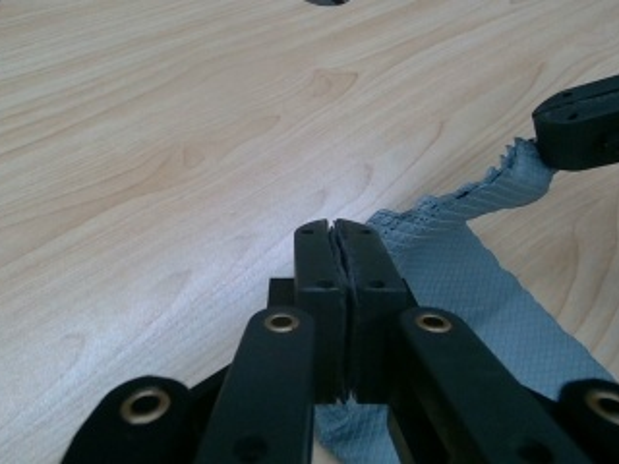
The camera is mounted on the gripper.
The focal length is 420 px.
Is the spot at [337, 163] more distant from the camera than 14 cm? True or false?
true
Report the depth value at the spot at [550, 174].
about 14.6 cm
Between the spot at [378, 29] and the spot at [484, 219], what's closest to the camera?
the spot at [484, 219]
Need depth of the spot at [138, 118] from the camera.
about 23.3 cm
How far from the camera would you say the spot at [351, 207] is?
about 22.4 cm
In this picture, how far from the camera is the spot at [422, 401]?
about 6.4 cm
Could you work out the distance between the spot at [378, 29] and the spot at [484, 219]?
about 16.4 cm
